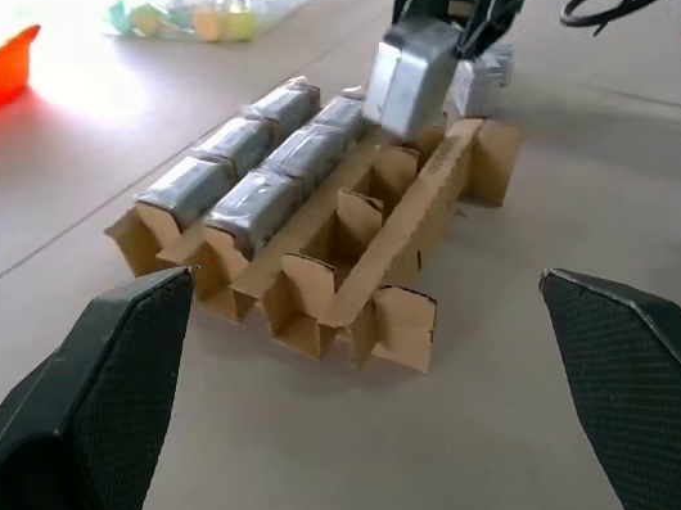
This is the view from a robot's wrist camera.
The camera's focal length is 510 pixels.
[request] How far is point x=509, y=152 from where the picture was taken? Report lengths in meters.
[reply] Approx. 0.289 m.
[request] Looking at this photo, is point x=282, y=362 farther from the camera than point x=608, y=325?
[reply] Yep.
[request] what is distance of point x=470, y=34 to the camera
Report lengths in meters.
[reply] Approx. 0.233 m.
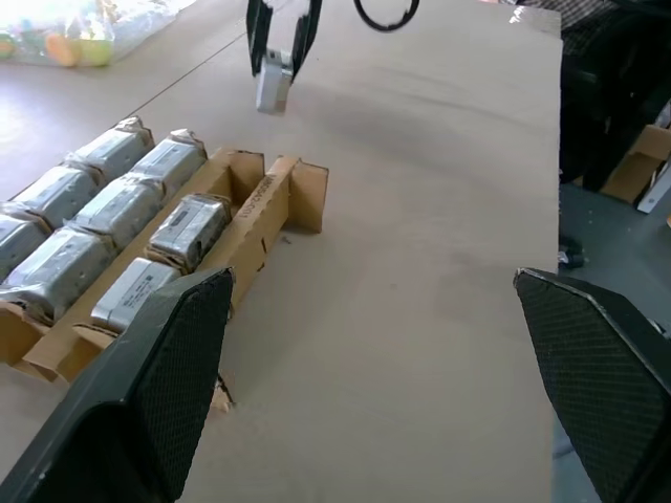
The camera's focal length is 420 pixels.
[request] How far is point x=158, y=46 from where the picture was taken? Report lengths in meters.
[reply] Approx. 0.495 m.
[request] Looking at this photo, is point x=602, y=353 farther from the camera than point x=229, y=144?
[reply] Nope.
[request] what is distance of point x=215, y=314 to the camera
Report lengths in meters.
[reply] Approx. 0.090 m.
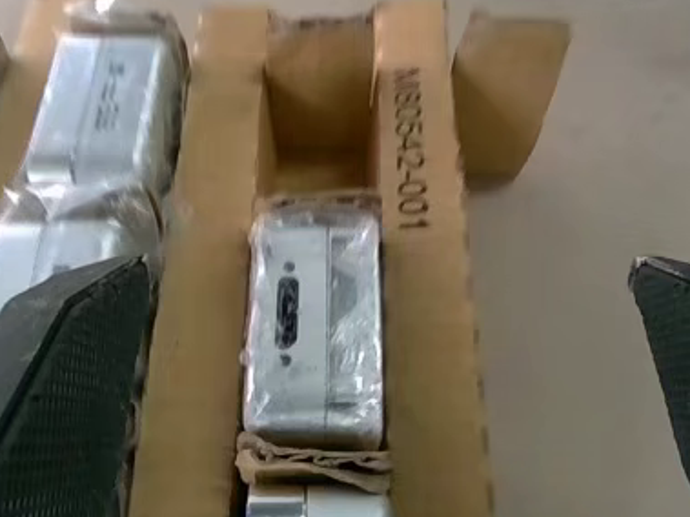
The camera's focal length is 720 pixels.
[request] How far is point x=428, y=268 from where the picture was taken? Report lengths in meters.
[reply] Approx. 0.143 m.
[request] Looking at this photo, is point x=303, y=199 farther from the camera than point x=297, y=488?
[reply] Yep.
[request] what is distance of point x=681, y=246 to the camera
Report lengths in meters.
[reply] Approx. 0.187 m.
